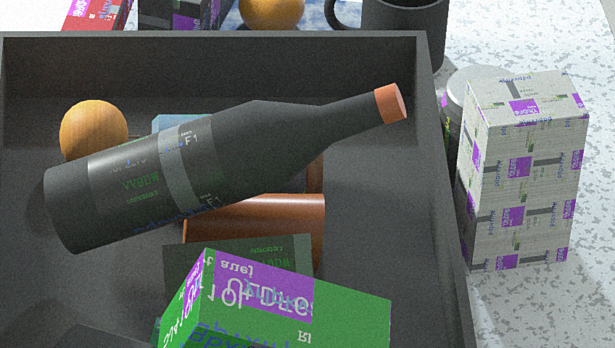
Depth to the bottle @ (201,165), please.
Estimated at 1.79 m.

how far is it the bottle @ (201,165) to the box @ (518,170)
I'd say 0.27 m.

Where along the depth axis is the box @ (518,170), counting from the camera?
Depth: 1.85 m.

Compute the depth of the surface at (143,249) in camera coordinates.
1.92 m from the camera.

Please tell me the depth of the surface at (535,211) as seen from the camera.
Estimated at 1.89 m.

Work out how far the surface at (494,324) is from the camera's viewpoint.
Estimated at 1.87 m.

